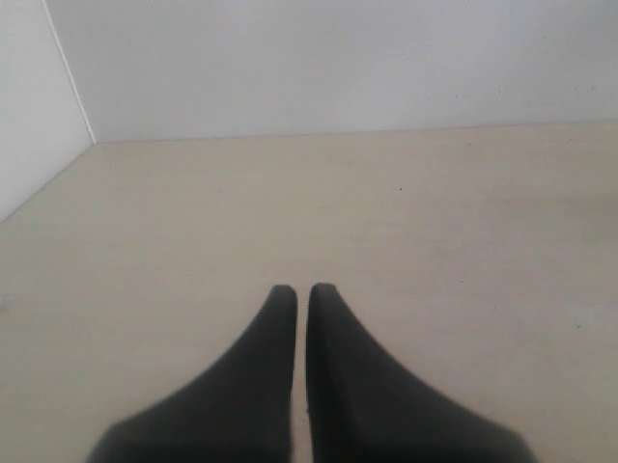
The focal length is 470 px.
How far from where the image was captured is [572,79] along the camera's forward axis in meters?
0.598

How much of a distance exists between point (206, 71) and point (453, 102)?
0.328m

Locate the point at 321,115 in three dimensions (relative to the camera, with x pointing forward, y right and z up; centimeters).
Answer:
(65.3, 2.0, 13.1)

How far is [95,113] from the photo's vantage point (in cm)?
68.1

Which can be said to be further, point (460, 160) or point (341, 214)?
point (460, 160)

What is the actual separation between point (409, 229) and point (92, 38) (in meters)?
0.474

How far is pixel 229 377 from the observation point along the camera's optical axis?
76 millimetres

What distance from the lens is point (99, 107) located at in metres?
0.675

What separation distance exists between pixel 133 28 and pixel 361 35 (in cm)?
28.7

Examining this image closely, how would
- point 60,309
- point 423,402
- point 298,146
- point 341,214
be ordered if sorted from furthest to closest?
point 298,146
point 341,214
point 60,309
point 423,402

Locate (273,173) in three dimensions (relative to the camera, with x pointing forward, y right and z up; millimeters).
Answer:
(589, -41, 46)

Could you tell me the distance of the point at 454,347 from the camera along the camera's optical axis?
330mm

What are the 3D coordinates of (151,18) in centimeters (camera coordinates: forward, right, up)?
(59.7, -19.4, 23.9)

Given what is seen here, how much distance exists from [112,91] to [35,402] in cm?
44.9

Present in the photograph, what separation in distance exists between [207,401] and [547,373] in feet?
0.982

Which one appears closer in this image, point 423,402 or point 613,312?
point 423,402

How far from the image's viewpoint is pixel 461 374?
0.311m

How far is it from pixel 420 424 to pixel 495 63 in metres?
0.612

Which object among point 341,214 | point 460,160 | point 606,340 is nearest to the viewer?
point 606,340

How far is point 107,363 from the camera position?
35.4 centimetres

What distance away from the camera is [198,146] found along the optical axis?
0.687m

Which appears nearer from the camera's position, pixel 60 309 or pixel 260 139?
pixel 60 309

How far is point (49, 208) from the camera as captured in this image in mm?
574
